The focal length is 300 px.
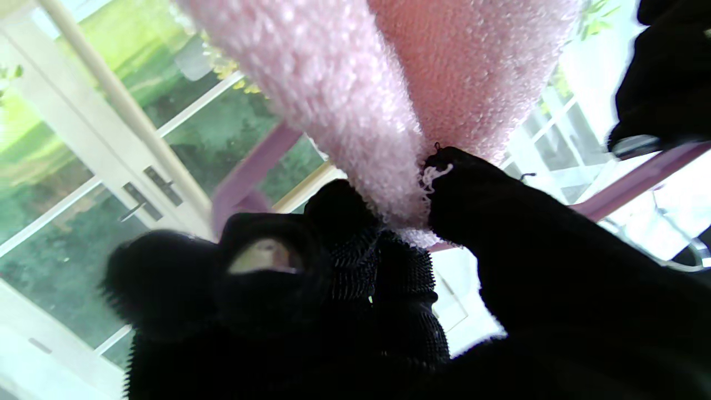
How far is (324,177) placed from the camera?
0.330m

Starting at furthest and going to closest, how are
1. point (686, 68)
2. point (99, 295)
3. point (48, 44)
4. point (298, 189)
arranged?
point (99, 295), point (48, 44), point (298, 189), point (686, 68)

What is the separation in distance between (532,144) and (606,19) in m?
0.303

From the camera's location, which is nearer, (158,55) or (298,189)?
(298,189)

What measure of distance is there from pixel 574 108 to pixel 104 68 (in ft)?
2.595

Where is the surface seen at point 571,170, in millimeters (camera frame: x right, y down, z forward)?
(478, -65, 634)

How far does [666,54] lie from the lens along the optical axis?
0.127 m

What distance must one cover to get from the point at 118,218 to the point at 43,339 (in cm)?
24.8

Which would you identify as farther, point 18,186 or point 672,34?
point 18,186

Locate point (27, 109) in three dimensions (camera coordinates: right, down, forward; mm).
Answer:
(-469, -138, 441)

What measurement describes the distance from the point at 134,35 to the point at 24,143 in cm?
23.2

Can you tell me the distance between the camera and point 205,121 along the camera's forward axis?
49.0cm

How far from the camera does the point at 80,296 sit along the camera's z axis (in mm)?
509

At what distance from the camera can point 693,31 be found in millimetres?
124

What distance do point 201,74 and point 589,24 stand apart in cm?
75.6

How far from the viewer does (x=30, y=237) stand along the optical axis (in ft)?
1.557

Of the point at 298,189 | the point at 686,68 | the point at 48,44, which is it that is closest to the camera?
the point at 686,68

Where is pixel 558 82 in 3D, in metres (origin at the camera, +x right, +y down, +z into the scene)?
(0.442, -0.246, 0.620)

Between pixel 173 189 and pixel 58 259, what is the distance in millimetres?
216

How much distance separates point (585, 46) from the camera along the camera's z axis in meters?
0.625

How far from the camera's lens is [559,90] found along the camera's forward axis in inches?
24.46

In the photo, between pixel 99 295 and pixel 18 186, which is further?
pixel 99 295

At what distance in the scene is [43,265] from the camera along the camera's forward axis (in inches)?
19.15
